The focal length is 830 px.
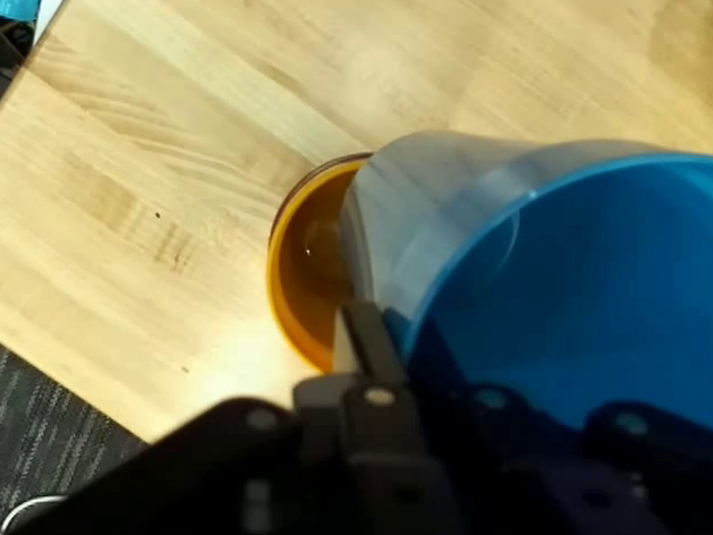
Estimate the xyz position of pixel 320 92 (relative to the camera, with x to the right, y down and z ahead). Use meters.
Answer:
(-0.023, -0.105, 0.501)

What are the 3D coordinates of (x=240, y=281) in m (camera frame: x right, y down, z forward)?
(-0.073, 0.009, 0.514)

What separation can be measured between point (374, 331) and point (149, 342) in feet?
1.272

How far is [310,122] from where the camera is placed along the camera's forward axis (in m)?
0.503

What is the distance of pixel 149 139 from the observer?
496 millimetres

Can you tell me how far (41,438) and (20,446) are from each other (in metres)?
0.044

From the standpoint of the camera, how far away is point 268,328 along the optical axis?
521mm

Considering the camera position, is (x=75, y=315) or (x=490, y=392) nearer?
(x=490, y=392)

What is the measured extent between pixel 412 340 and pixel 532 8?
399mm

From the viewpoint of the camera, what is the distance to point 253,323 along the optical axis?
1.704 ft

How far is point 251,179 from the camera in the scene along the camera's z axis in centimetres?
50.5

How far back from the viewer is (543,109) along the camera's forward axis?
0.514 meters

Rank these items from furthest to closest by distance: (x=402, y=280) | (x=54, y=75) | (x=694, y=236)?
1. (x=54, y=75)
2. (x=694, y=236)
3. (x=402, y=280)

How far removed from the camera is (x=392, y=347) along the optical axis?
0.494 ft

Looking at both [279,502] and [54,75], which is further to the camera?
[54,75]

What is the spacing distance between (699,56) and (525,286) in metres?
0.334

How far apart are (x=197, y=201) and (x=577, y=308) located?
12.48 inches

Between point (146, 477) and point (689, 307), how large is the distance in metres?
0.152

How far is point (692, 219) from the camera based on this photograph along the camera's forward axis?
0.207 meters

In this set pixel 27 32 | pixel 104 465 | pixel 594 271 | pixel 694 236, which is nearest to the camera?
pixel 694 236

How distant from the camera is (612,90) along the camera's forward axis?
515mm

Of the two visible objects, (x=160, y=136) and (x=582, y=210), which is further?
(x=160, y=136)

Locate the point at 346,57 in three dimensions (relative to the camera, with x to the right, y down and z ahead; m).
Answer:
(-0.007, -0.125, 0.499)
